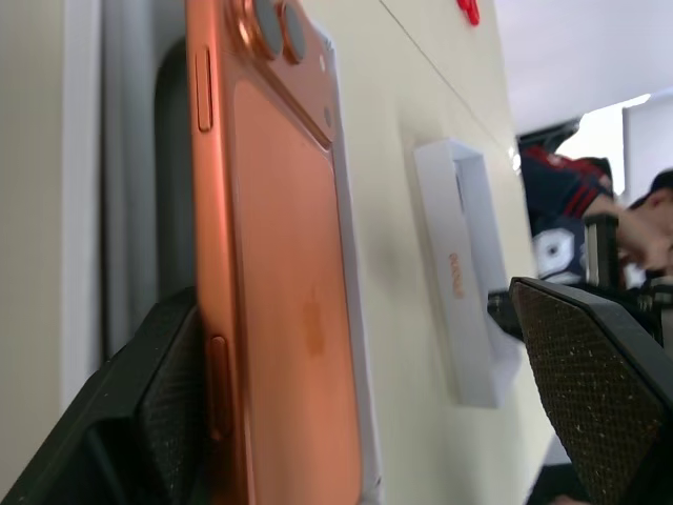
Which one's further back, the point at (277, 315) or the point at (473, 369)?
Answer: The point at (473, 369)
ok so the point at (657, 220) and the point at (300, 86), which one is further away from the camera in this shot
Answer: The point at (657, 220)
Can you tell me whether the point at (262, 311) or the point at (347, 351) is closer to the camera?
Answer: The point at (262, 311)
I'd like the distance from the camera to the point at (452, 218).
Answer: Roughly 29.6 centimetres
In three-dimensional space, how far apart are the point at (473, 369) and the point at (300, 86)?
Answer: Roughly 23.8 centimetres
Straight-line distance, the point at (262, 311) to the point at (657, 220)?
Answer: Roughly 97.8 centimetres
